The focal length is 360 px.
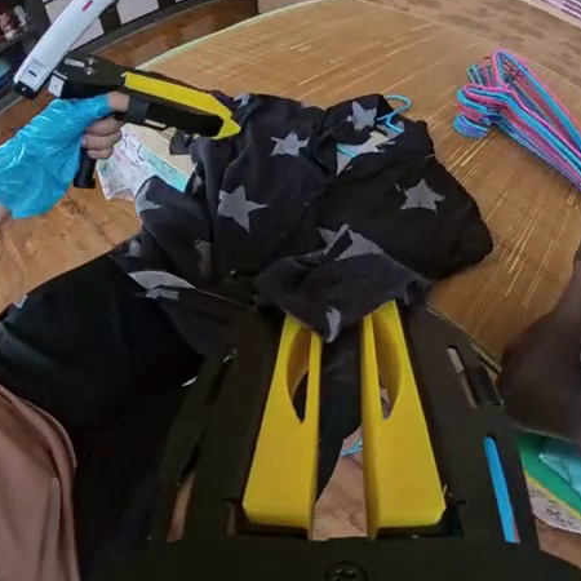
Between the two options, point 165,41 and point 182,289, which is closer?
point 182,289

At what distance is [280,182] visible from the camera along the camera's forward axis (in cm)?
83.9

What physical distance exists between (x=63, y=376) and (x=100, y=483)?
0.622 ft

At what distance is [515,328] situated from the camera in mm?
653

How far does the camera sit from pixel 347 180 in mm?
808

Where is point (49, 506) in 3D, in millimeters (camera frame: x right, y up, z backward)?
(-335, -280, -382)

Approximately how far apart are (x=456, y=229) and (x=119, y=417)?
73.3 centimetres

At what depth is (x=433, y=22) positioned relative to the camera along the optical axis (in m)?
1.545

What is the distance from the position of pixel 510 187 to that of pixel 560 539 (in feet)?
4.850

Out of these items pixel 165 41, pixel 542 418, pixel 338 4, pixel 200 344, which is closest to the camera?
pixel 542 418

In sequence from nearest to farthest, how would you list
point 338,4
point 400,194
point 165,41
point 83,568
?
point 83,568, point 400,194, point 338,4, point 165,41

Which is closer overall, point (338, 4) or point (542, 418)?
point (542, 418)

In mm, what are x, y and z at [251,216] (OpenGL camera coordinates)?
(-89, 164, -801)

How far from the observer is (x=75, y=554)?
35.9cm

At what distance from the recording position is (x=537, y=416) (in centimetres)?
28.8

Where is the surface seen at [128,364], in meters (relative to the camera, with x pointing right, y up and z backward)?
(-0.273, -0.119, -0.573)

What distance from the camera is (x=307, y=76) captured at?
1179 mm

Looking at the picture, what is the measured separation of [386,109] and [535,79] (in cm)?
55.4

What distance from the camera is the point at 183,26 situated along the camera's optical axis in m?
3.881

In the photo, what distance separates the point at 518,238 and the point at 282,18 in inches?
62.91

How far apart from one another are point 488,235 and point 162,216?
0.740m

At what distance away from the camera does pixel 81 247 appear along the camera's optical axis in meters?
2.040

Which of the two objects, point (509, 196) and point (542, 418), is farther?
point (509, 196)
